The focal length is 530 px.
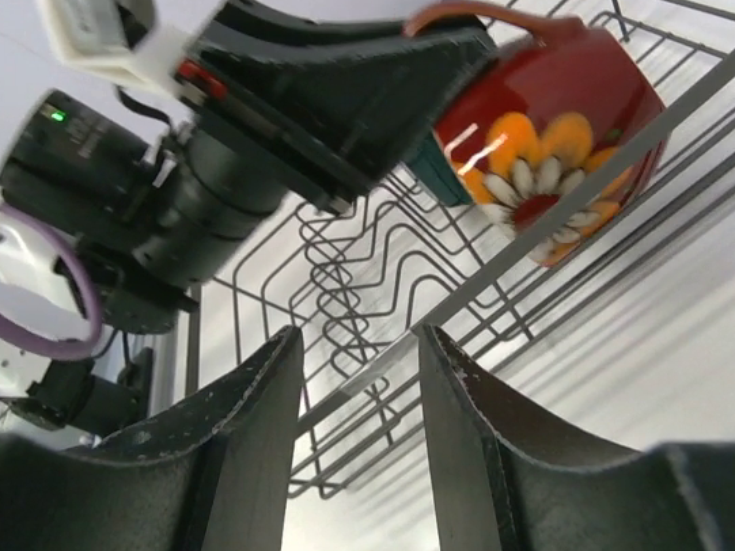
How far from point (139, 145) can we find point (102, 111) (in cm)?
55.0

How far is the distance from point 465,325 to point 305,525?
0.589ft

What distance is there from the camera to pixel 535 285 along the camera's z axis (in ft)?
1.062

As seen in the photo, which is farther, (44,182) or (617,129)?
(44,182)

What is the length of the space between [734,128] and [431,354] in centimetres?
28.7

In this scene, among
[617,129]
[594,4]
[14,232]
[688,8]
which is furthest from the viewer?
[594,4]

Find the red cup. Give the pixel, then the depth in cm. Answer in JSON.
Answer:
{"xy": [550, 139], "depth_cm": 21.7}

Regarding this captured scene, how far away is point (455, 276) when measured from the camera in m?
0.388

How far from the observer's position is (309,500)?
1.263 ft

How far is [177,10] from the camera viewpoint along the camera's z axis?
67.8cm

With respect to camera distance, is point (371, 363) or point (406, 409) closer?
point (371, 363)

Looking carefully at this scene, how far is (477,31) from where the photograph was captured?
0.225m

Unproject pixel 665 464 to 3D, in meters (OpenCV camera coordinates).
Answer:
(0.019, 0.012, 0.034)

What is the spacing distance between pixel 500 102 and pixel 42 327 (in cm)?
93.8

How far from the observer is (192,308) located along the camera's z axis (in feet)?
1.100

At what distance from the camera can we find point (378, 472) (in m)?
0.353

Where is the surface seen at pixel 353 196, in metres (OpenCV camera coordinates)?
(-0.006, -0.037, 0.250)

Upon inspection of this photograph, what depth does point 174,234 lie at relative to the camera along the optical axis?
28.1cm
